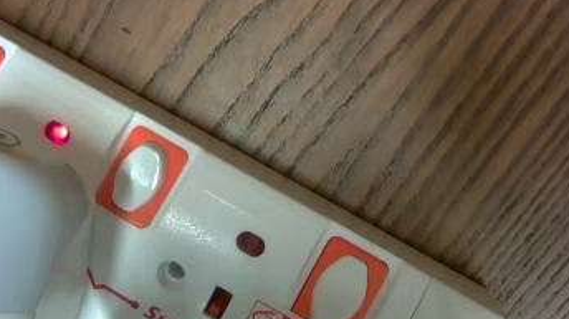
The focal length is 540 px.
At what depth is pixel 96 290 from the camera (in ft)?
0.428

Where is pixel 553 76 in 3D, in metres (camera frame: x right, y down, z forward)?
(0.063, -0.019, 0.132)

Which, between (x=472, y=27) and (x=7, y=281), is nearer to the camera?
(x=7, y=281)

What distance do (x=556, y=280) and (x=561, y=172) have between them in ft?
0.090

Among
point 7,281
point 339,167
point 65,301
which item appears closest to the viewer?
point 7,281

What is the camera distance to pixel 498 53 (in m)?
0.134

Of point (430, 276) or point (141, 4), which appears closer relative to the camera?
point (430, 276)

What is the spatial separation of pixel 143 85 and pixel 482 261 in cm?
10.2

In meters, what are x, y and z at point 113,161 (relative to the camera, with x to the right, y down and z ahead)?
(-0.041, 0.001, 0.128)

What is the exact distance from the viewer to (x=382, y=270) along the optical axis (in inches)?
4.85

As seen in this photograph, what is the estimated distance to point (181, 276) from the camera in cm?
12.6

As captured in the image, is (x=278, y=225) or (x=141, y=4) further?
(x=141, y=4)

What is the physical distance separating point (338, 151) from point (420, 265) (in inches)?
1.42

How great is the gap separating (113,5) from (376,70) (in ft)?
0.240

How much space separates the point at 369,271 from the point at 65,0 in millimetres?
110

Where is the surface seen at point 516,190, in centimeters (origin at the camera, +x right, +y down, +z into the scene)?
(5.8, 0.8, 13.6)

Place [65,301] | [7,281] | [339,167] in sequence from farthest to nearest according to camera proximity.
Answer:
[339,167]
[65,301]
[7,281]

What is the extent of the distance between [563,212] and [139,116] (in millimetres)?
107

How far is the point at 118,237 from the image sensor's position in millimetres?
127

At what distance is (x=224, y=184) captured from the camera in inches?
4.99

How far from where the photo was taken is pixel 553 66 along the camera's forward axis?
0.433 feet

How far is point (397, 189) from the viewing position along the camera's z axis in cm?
14.1

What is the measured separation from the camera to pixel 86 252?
0.408 ft
